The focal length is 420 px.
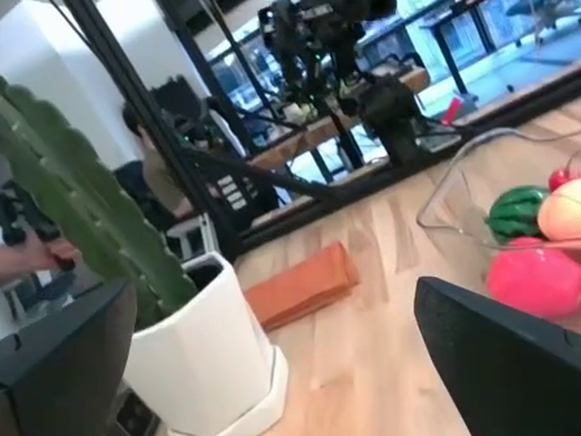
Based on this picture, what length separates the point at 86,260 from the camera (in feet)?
1.157

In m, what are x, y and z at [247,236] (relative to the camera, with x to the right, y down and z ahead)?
(-0.087, 0.037, 0.836)

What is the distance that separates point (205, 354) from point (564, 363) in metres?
0.307

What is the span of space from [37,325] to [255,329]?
330 mm

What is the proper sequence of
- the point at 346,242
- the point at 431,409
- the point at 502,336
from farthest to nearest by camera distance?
the point at 346,242, the point at 431,409, the point at 502,336

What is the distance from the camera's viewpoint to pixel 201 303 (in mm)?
339

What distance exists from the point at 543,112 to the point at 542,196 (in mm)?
382

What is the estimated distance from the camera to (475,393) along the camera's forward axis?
9.0 cm

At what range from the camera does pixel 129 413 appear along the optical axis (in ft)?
1.372

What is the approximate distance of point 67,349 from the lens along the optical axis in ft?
0.221

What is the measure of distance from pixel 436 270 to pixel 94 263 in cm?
33.9

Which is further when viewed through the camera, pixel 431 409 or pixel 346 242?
pixel 346 242

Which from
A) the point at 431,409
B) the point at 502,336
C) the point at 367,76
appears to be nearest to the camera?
the point at 502,336

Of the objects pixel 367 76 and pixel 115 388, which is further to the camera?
pixel 367 76

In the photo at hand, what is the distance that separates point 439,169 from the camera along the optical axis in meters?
0.706

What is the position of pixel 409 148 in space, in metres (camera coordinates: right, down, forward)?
(0.196, -0.116, 0.734)

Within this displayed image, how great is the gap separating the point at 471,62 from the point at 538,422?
15.750 ft

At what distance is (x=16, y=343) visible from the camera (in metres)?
0.065

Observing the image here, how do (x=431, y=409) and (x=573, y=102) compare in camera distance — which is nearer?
(x=431, y=409)

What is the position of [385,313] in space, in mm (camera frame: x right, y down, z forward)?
(94, 96, 436)

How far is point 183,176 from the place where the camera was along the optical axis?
78.6 centimetres

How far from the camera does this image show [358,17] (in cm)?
53.4

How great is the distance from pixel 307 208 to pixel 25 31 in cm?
411.3
